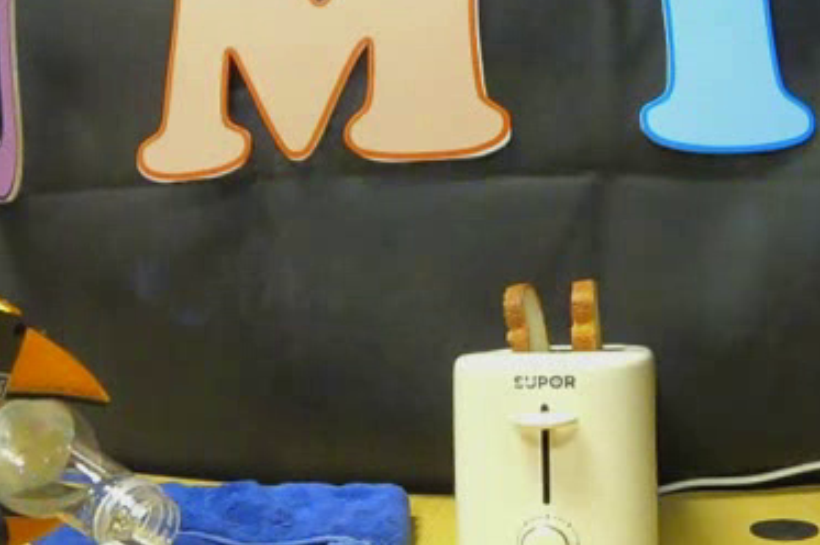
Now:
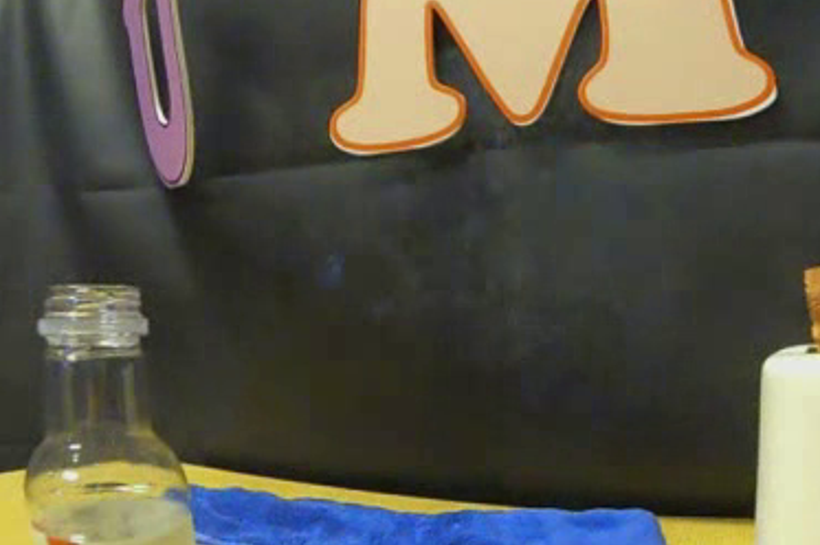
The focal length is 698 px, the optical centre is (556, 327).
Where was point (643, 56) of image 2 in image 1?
[400, 102]
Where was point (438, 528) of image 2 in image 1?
[221, 496]
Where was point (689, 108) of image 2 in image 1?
[435, 148]
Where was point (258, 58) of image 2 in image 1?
[81, 87]
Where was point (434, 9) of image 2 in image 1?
[230, 55]
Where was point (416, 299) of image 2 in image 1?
[205, 308]
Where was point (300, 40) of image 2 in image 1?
[118, 72]
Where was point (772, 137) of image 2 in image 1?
[506, 172]
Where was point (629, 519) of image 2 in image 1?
[380, 491]
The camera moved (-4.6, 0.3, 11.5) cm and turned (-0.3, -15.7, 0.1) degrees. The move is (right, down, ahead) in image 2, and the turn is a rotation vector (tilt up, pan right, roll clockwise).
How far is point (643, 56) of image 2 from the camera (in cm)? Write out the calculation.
In image 1: (400, 102)
Lens distortion: too large to triangulate
Depth ≈ 52.7 cm
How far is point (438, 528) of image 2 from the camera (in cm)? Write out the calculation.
In image 1: (221, 496)
Lens distortion: too large to triangulate
Depth ≈ 44.8 cm
